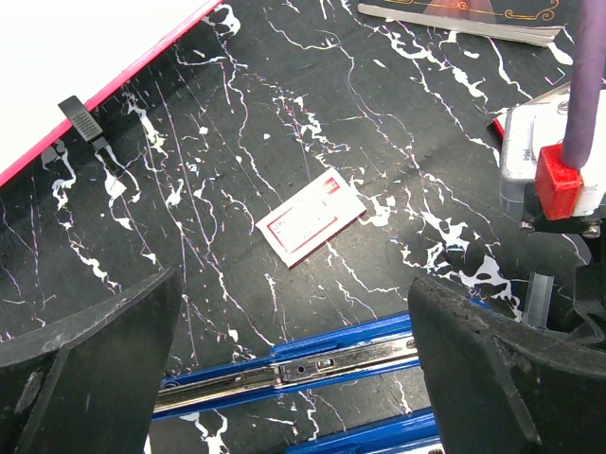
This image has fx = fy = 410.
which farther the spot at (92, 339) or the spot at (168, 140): spot at (168, 140)
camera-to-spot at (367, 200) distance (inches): 12
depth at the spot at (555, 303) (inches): 11
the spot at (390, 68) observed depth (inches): 12
